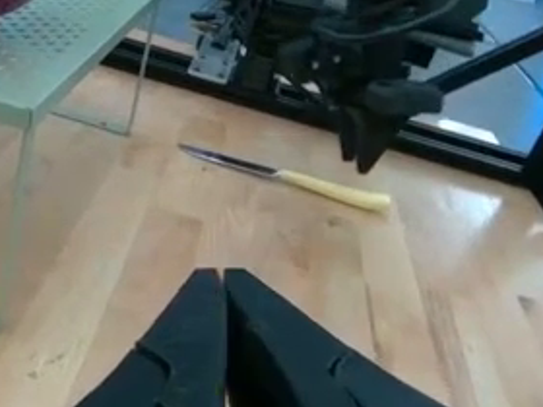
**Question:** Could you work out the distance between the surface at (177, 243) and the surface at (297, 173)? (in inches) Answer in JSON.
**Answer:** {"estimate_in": 8.2}

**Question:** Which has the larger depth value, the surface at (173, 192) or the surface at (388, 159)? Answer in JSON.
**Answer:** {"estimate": "surface at (388, 159)"}

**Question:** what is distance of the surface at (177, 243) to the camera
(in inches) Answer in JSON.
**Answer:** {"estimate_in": 19.5}

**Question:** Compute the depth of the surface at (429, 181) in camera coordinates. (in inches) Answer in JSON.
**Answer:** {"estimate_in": 29.6}

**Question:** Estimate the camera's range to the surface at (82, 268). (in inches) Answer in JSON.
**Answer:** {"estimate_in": 17.0}

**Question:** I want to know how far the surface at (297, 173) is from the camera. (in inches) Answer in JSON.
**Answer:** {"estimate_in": 26.3}

